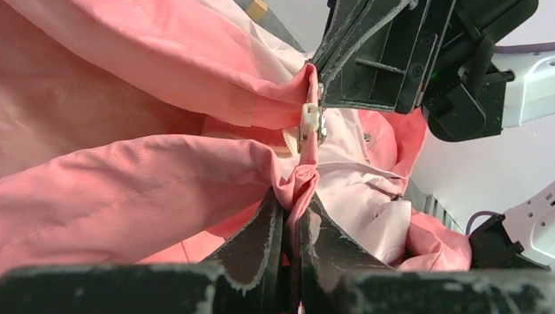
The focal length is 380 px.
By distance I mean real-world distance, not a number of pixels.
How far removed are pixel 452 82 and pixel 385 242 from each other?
200 mm

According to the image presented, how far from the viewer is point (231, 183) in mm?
149

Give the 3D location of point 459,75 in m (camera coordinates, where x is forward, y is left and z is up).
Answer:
(0.291, -0.144, 0.064)

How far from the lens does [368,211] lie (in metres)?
0.52

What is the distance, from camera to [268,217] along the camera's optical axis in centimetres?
10.8

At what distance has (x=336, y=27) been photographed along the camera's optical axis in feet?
0.60

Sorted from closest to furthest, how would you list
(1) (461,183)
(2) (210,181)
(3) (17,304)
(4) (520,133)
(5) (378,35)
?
1. (3) (17,304)
2. (2) (210,181)
3. (5) (378,35)
4. (4) (520,133)
5. (1) (461,183)

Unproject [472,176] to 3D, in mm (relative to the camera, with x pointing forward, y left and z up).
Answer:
(767, -403, -41)

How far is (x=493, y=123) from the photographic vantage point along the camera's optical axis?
0.32 m

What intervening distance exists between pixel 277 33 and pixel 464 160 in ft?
1.50

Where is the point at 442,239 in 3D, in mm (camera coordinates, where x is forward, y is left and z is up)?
(453, -199, -100)

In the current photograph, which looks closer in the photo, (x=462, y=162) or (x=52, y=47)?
(x=52, y=47)

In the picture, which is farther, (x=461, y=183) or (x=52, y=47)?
(x=461, y=183)

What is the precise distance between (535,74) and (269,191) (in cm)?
28.3

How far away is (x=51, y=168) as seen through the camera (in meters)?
0.15

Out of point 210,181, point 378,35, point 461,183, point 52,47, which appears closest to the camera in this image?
point 210,181

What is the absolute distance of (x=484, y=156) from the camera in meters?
0.74

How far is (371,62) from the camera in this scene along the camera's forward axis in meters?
0.20

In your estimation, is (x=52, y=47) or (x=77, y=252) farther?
(x=52, y=47)

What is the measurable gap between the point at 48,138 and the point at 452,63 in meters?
0.29

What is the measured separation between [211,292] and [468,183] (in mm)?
846

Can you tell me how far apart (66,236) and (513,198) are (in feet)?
2.69

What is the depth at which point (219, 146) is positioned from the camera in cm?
14.3
